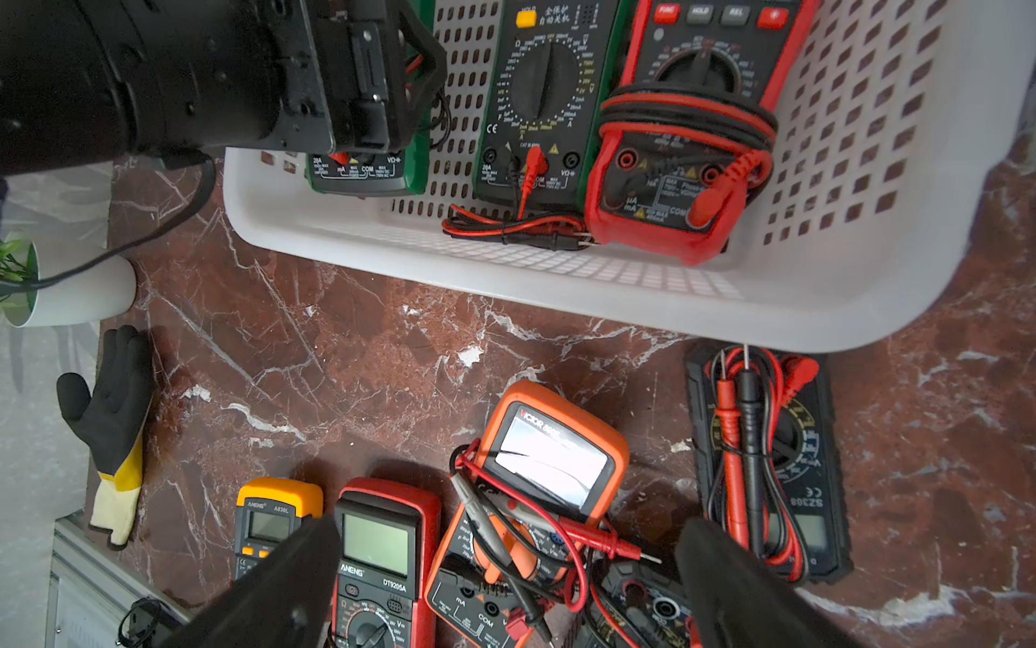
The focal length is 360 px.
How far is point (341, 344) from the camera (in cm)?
33.3
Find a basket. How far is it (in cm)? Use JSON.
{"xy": [904, 90], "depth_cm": 13.1}
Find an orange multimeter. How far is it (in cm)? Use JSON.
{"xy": [552, 451], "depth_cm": 21.2}
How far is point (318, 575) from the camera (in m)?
0.085
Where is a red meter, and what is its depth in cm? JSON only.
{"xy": [386, 514], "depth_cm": 27.5}
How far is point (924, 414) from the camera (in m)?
0.192
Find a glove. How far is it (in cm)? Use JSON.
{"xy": [106, 419], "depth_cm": 41.5}
